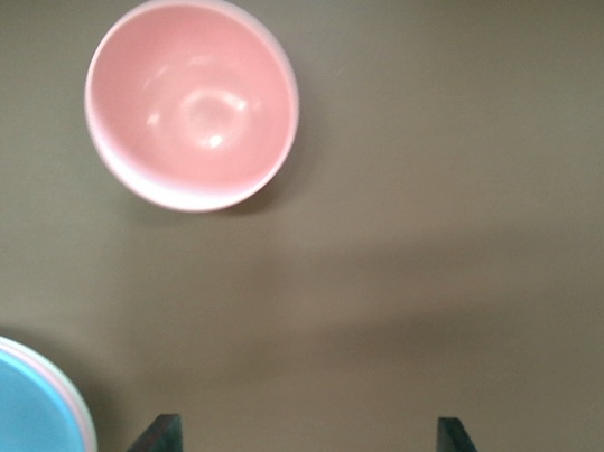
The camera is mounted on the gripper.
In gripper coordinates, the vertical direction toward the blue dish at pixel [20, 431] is down.
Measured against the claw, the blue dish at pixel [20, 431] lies left.
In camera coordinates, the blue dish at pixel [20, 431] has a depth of 340 mm.
